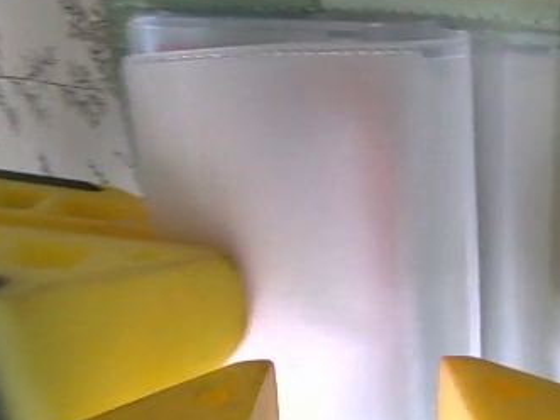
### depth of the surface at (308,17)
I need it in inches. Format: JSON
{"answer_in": 4.5}

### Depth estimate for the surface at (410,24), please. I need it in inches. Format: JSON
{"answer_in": 3.9}

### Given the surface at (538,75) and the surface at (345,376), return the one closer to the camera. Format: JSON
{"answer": "surface at (538,75)"}

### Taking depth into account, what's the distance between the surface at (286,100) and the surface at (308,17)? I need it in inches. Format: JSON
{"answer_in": 1.0}

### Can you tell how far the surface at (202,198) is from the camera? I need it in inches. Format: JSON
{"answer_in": 4.4}

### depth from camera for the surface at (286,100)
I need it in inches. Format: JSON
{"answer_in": 3.8}

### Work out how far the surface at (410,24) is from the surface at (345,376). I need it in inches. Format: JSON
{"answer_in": 2.3}

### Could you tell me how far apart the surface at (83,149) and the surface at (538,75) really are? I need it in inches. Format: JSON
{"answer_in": 5.5}

